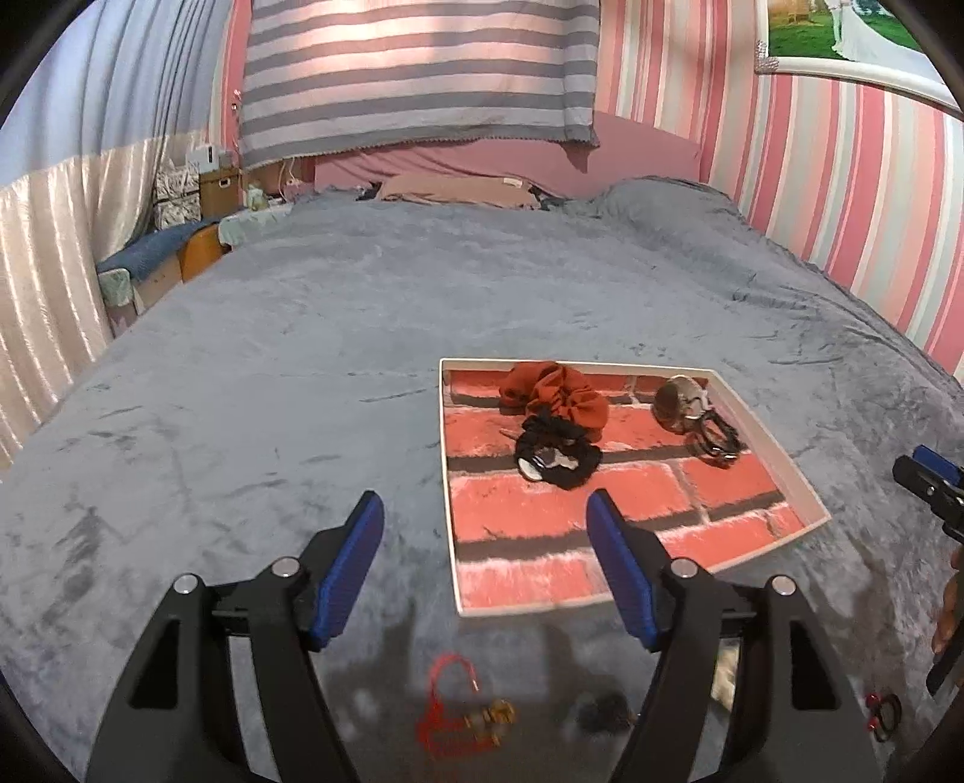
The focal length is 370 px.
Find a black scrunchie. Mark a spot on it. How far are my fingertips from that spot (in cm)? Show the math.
Where the fingertips would meet: at (482, 491), depth ≈ 13.1 cm
Black scrunchie: at (543, 430), depth ≈ 29.1 cm
Ahead = object depth - fingertip depth = 29.1 - 13.1 = 16.0 cm
Right of the fingertips ≈ 4.8 cm
Down from the fingertips ≈ -0.6 cm
Distance = √(ahead² + right² + down²) = √(16.0² + 4.8² + (-0.6)²) = 16.7 cm
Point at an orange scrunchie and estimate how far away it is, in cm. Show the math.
Location: (534, 384)
Edges: (506, 378), (607, 406)
Apparent size = √((607 - 506)² + (406 - 378)²) = 105 px
Physical size ≈ 9.3 cm
Depth = focal length · physical size / apparent size = 370 · 9.3 / 105 = 32.8 cm
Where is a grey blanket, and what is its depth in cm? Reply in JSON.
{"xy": [232, 427], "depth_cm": 28.6}
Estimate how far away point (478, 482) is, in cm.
27.4
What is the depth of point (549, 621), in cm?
18.9
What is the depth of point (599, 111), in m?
1.422
